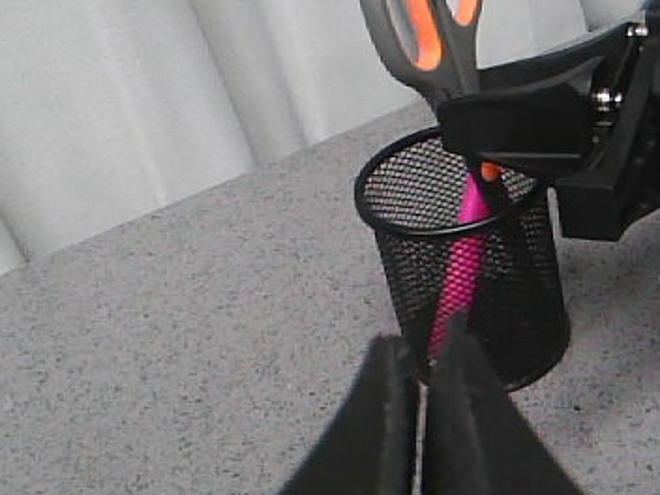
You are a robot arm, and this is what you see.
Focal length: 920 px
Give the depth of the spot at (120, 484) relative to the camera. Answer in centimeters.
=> 43.8
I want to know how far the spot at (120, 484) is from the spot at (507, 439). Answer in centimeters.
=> 37.6
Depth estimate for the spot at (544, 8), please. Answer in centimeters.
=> 66.2
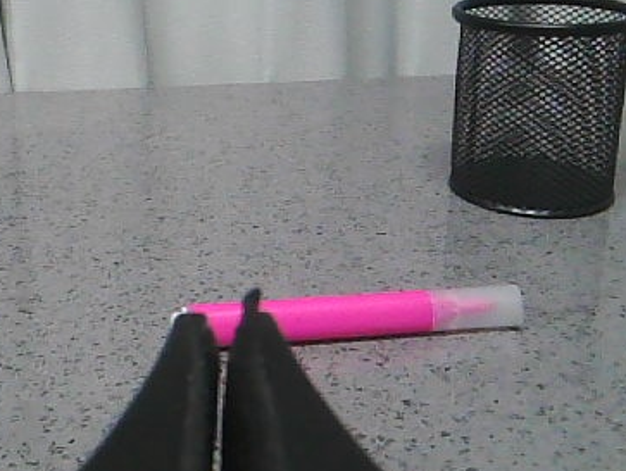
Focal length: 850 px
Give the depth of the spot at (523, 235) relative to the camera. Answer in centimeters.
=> 41.1
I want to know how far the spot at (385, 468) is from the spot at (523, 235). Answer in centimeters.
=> 17.9
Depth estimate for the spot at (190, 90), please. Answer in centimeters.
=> 62.7
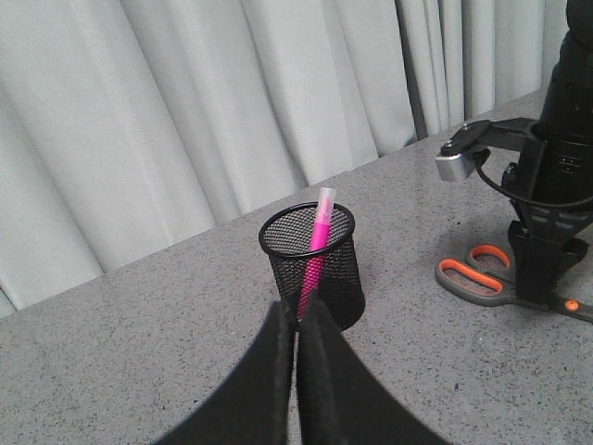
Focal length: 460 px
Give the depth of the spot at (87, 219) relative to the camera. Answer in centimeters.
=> 58.2
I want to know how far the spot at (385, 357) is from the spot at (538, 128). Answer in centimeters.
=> 21.5
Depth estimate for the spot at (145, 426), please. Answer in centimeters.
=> 37.5
